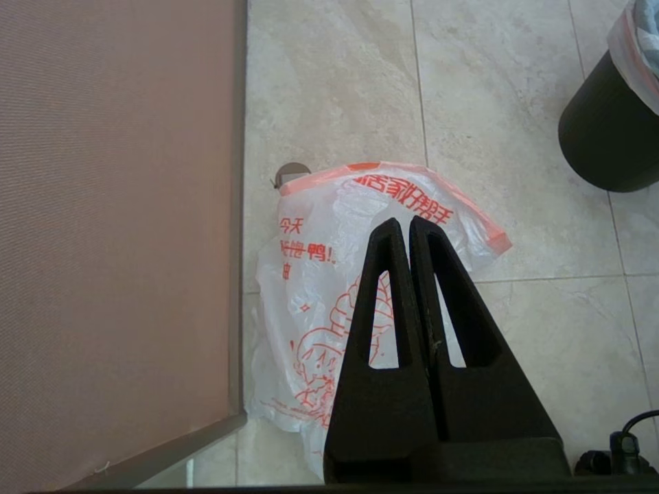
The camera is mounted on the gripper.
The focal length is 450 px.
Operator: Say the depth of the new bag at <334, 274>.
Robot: 48.4 centimeters.
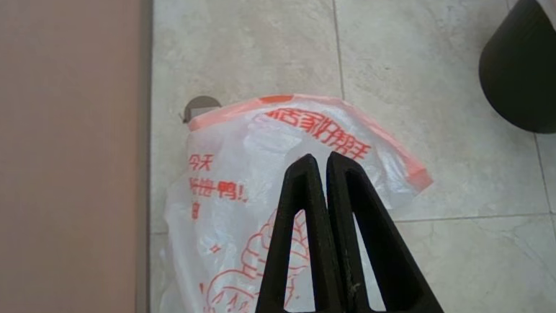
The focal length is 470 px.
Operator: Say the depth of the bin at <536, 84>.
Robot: 67.3 centimeters.
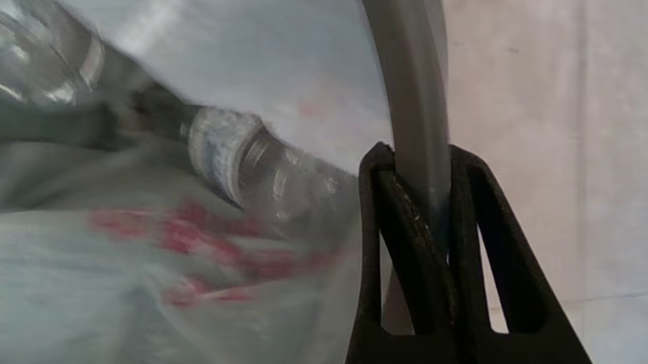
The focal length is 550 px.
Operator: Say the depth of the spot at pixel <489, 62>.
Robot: 44.0 centimeters.
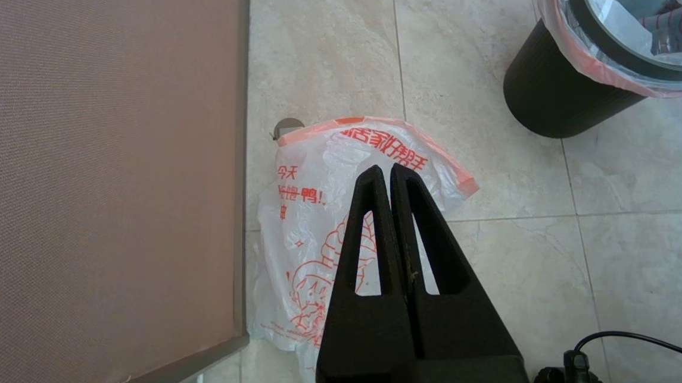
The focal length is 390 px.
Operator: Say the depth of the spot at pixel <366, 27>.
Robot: 80.1 centimeters.
